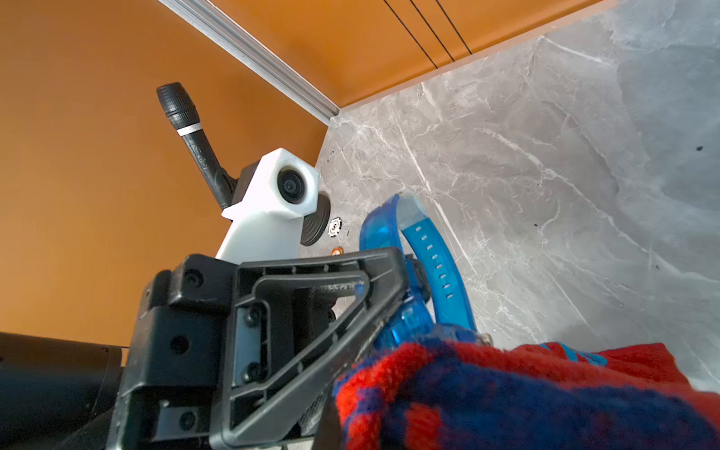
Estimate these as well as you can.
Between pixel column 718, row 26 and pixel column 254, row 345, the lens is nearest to pixel column 254, row 345.
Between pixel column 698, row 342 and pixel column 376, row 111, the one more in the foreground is pixel column 698, row 342.
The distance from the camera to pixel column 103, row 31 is 56.9 cm.
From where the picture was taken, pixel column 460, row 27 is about 50.0 cm away.
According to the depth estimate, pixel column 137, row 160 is 60.3 cm from the camera.
